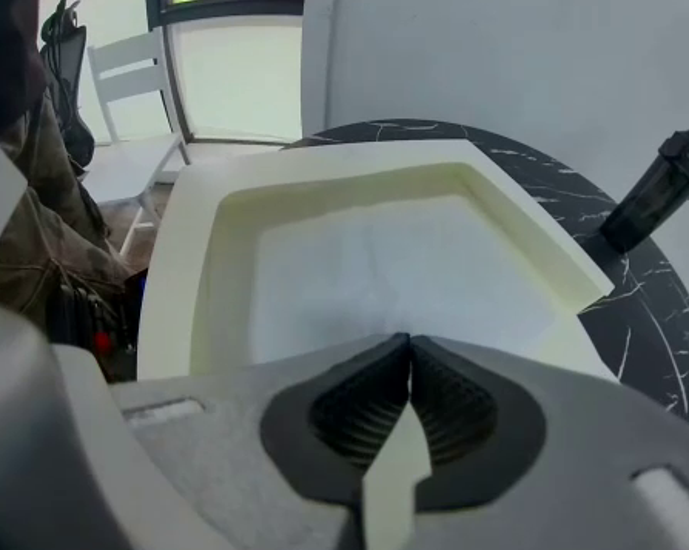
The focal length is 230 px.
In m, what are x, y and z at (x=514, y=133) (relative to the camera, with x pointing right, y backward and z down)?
(0.772, -0.756, -0.646)

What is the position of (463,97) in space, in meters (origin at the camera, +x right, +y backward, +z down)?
(0.477, -0.713, -0.749)

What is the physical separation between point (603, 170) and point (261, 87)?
67.11 inches

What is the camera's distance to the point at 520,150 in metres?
0.357

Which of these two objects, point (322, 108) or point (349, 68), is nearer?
point (349, 68)

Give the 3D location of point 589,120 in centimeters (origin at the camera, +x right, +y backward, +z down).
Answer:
(76.3, -36.6, -46.4)

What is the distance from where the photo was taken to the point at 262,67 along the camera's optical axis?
1.002 meters

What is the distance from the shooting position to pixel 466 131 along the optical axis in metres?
0.379

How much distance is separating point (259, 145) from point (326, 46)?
965 millimetres

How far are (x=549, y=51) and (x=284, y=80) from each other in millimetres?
1359

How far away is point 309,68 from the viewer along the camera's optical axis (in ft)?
2.382

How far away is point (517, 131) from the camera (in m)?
0.726

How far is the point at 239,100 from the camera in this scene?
1214 mm

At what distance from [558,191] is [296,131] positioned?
149.0 cm

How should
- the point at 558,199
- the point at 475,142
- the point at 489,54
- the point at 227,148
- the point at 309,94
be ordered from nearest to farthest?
1. the point at 558,199
2. the point at 475,142
3. the point at 489,54
4. the point at 309,94
5. the point at 227,148

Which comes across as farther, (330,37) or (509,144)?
(330,37)

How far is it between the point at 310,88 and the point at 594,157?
1117 mm

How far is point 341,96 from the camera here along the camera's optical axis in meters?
0.835

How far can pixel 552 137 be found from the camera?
0.541 metres

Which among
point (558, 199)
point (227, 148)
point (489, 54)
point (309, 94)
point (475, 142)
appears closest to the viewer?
point (558, 199)

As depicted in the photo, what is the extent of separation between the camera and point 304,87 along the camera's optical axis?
797 mm

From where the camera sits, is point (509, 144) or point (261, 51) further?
point (261, 51)

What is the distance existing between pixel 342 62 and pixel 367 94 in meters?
0.172
